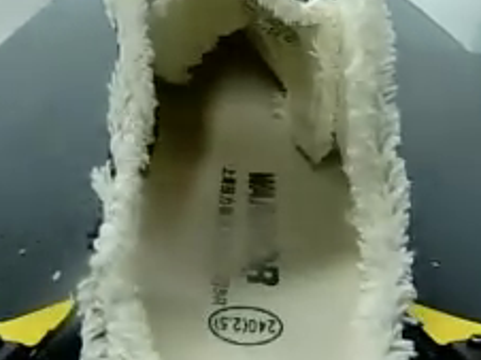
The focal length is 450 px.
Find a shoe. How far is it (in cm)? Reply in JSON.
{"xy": [247, 284], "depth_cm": 11.3}
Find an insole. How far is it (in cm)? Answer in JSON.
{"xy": [247, 235], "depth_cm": 12.9}
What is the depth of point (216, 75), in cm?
18.3
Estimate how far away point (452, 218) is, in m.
0.173
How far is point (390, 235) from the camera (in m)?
0.092
